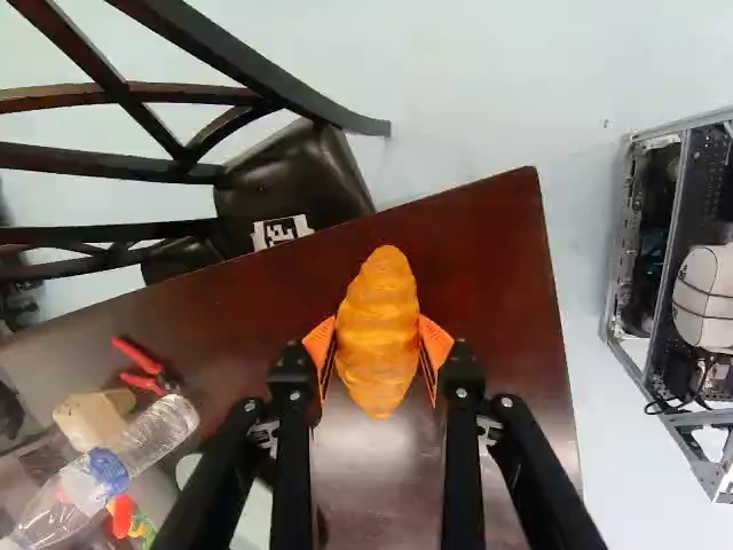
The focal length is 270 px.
range to the spot at (679,528) - 36.3 inches
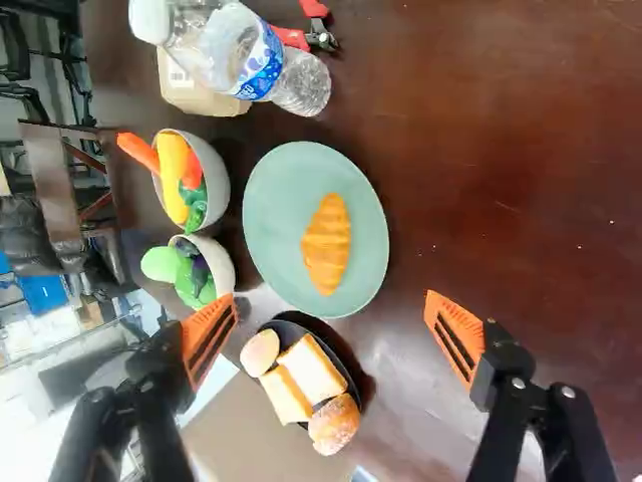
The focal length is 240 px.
range to the spot at (595,217) - 7.6 inches
